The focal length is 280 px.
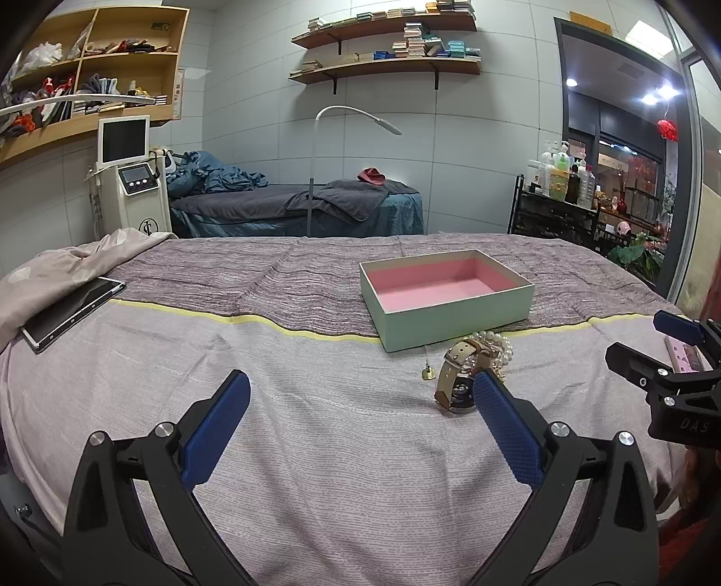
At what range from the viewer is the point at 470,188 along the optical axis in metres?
1.395

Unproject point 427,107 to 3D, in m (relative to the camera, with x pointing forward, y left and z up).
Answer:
(1.300, -0.389, 1.047)

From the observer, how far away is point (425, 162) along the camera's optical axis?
57.14 inches

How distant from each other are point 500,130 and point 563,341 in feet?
4.584

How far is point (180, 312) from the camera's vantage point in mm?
328

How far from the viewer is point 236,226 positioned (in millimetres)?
1293

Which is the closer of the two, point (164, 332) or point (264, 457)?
point (264, 457)

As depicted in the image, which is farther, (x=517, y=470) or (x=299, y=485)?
(x=299, y=485)

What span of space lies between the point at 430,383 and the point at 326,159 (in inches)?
71.29

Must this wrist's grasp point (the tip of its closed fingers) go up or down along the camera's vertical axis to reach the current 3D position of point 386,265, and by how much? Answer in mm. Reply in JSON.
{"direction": "up", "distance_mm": 72}

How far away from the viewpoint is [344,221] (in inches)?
40.89

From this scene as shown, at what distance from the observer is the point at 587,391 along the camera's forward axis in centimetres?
18.4

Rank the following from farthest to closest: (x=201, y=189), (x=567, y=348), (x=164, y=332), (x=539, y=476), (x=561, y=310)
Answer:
(x=201, y=189) > (x=561, y=310) > (x=164, y=332) > (x=567, y=348) > (x=539, y=476)

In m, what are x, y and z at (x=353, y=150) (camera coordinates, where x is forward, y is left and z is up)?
(1.619, 0.040, 0.901)

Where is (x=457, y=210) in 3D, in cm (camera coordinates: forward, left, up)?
(148.4, -56.1, 46.4)

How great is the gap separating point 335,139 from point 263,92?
858mm

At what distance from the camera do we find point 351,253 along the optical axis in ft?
1.862

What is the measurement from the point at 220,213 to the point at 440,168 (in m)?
1.259

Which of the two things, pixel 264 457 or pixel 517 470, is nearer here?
pixel 517 470

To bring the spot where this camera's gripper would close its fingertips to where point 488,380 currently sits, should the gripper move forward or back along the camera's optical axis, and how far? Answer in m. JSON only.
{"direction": "back", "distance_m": 0.033}

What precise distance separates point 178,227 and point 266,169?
2.804 ft

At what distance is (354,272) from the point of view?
48.1cm

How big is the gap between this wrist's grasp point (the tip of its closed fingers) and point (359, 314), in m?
0.232

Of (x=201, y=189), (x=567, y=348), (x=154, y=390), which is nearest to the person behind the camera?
(x=154, y=390)

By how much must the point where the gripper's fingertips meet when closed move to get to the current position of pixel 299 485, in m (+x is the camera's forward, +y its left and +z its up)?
(0.020, 0.040, -0.096)

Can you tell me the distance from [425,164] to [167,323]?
152.7 cm

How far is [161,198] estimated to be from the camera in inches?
45.60
